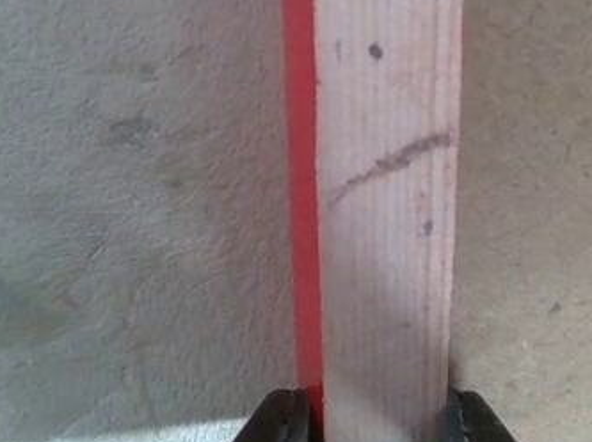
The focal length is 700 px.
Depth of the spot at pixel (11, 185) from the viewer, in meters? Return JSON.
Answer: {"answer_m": 0.09}
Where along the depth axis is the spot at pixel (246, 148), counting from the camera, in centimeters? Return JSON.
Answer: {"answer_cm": 9}
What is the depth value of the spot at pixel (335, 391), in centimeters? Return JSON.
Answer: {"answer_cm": 8}
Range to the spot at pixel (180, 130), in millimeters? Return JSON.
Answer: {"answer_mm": 87}
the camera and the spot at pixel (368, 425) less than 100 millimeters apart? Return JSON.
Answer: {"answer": true}
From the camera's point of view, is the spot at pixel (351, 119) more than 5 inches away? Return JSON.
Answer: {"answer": false}
